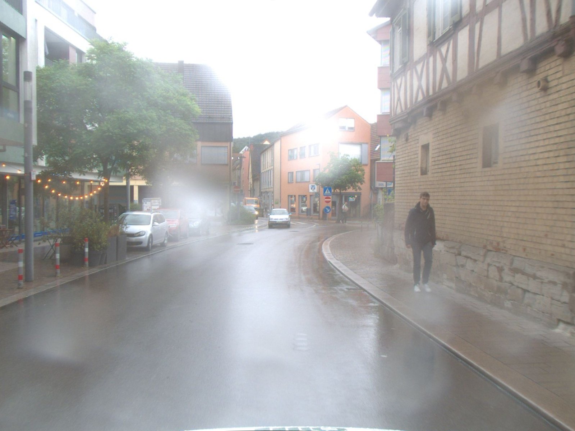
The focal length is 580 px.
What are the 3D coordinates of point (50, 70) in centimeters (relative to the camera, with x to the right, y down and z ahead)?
(-765, -446, 1848)

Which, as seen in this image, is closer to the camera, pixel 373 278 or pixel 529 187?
pixel 529 187

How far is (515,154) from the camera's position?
8780mm

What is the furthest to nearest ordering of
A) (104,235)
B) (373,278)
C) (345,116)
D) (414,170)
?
(345,116) → (104,235) → (414,170) → (373,278)

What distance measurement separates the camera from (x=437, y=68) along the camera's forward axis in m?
12.0

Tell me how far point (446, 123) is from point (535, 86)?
3665 millimetres

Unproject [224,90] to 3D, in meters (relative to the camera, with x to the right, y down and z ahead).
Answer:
(-5.99, -11.26, 54.58)

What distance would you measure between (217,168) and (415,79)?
39.2m

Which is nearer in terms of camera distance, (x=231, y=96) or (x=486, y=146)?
(x=486, y=146)

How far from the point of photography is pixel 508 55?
8640mm

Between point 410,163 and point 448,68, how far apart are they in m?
3.44

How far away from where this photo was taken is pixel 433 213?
10945 mm

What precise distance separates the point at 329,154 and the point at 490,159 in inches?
2226

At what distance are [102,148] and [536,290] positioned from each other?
12967 millimetres

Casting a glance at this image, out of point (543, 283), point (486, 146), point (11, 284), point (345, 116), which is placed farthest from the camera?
point (345, 116)

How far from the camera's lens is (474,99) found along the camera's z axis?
1037cm

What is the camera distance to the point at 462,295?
10.2 m

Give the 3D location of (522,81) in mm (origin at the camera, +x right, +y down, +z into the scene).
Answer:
(3416, -1858, 8543)

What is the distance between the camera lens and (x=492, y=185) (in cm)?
958

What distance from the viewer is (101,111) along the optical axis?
21015 millimetres

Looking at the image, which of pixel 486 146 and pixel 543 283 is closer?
pixel 543 283

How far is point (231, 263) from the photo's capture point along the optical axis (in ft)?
55.5

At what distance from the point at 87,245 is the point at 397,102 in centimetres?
924
